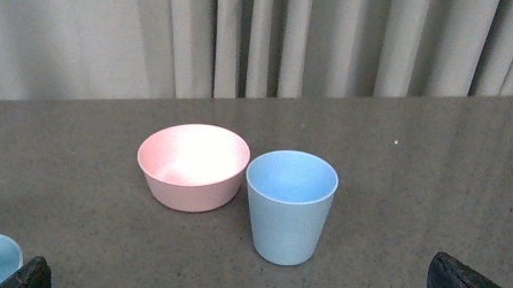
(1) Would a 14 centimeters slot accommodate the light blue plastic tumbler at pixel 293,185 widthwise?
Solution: Yes
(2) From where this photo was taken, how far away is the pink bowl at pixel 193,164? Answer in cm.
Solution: I'd estimate 54.1 centimeters.
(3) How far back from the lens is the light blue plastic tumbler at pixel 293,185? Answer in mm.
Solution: It's about 428 millimeters away.
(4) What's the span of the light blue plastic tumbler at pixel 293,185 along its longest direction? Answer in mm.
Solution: around 103 millimeters
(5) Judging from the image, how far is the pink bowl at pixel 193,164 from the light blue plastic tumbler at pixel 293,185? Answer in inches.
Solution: It's about 5.9 inches.
